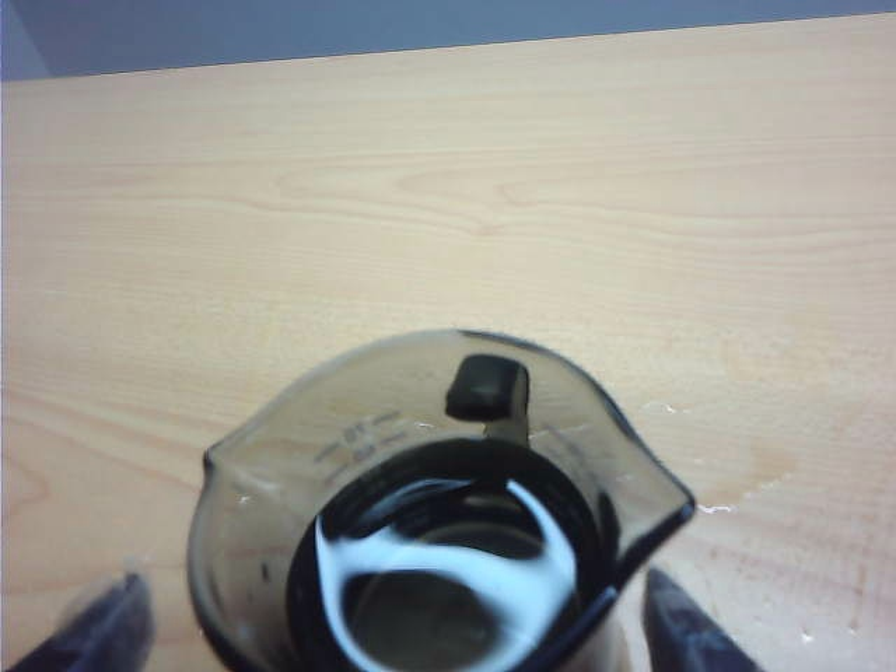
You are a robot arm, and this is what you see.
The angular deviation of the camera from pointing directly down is 51 degrees.
